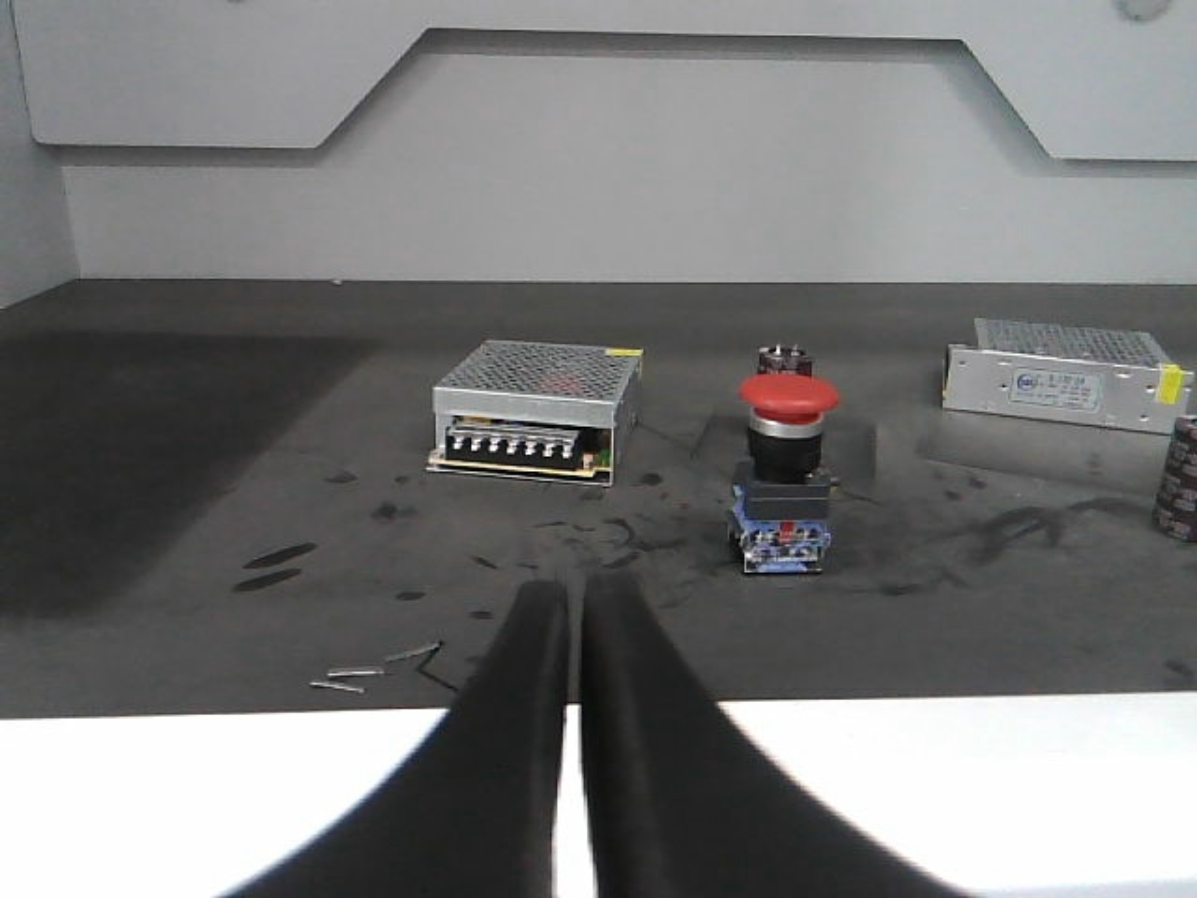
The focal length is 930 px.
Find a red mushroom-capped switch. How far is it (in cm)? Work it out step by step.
Position in the image: (782, 397)
Opposite edges: (741, 395), (836, 403)
Apparent span = √((836 − 741)² + (403 − 395)²) = 95 px
Physical span ≈ 3.6 cm
Distance = focal length × physical span ÷ apparent span = 930 × 3.6 ÷ 95 = 35.2 cm
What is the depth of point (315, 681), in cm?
30.1
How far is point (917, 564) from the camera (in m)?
0.386
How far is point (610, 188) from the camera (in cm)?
94.2
